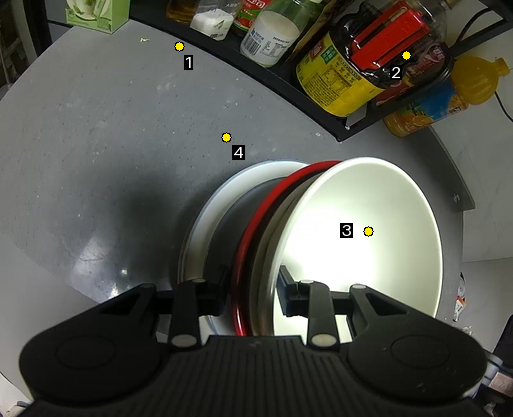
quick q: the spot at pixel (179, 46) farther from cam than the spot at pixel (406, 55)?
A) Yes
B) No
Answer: A
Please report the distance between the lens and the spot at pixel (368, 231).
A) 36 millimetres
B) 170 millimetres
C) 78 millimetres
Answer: B
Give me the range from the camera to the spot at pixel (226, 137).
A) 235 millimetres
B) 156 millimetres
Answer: A
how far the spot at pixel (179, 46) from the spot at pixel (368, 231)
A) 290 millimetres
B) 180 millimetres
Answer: A
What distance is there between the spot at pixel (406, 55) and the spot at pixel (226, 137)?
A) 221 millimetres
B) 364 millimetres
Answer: A
